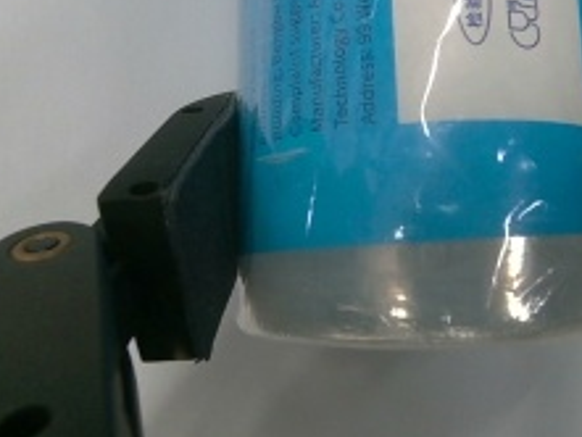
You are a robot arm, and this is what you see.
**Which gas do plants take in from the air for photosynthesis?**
Carbon dioxide.

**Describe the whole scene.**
A clear, rounded container with a blue and white printed label stands on a pale surface. A black gripper finger comes in from the left and is right beside the container. Bright reflections show on the container's shiny surface.

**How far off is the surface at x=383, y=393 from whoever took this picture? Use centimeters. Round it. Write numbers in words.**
twelve centimetres

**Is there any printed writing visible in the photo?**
Yes, there is.

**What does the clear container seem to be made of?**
It seems to be made of clear plastic.

